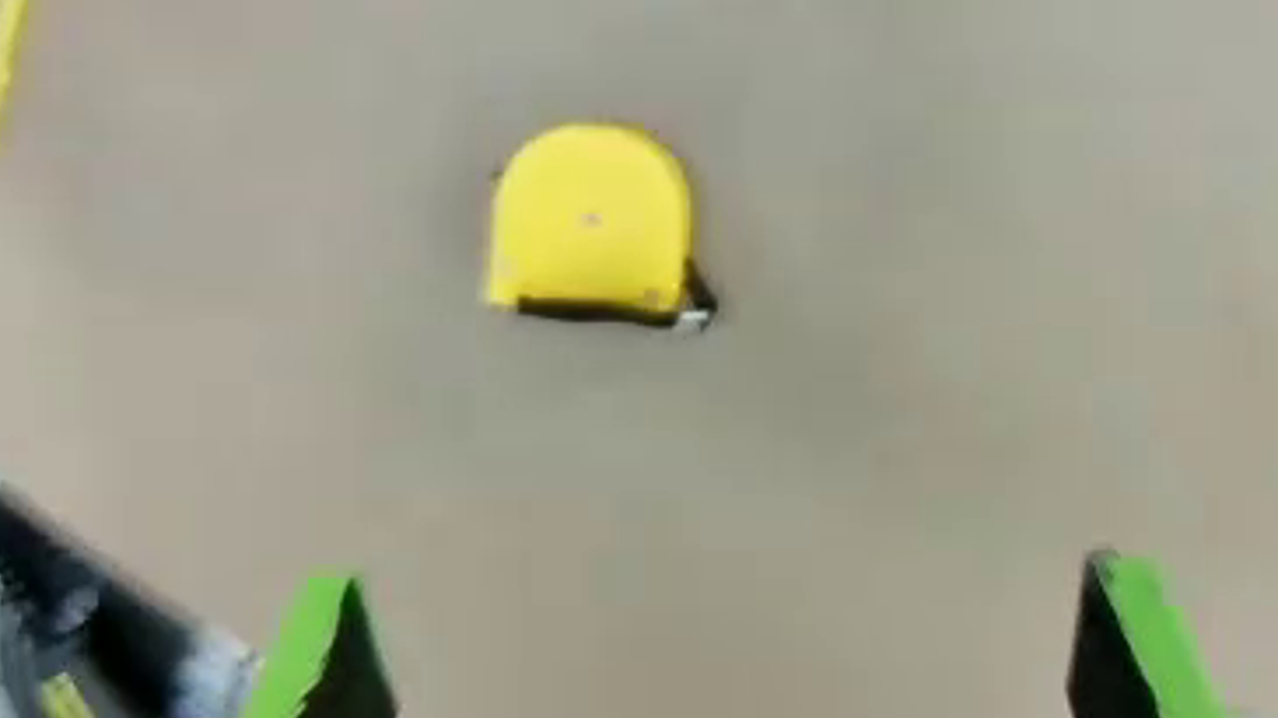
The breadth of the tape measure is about 2.4 inches.
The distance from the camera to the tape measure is 14.5 inches.
